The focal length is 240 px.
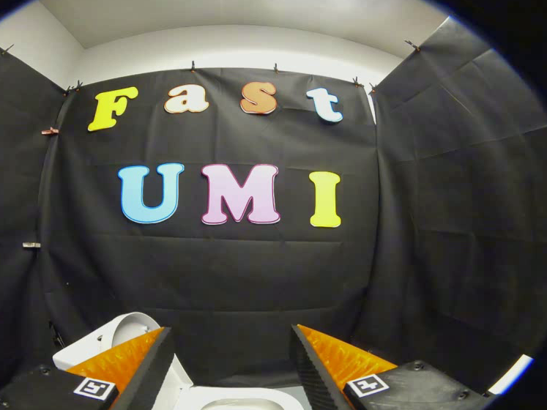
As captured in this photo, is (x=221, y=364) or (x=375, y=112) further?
(x=375, y=112)

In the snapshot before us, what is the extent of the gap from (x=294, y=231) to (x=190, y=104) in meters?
0.966

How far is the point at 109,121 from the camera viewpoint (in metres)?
1.063

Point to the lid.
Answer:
(131, 330)

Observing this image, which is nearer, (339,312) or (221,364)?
(221,364)

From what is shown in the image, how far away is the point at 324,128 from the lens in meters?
1.267

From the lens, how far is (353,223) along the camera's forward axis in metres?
1.131

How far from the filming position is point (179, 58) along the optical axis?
127.6 cm

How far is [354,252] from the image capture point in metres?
1.099

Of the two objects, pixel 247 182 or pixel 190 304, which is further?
pixel 247 182

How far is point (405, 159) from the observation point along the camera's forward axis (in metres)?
1.052

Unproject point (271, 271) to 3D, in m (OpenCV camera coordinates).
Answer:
(-0.004, 0.326, 1.002)

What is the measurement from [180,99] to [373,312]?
1.664 m

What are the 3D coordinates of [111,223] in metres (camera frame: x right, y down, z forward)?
(-0.723, 0.077, 0.903)

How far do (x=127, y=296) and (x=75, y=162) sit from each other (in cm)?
85.5

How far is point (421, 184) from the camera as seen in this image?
953 mm

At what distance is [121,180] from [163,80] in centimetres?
81.0

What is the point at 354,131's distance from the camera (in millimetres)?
1273
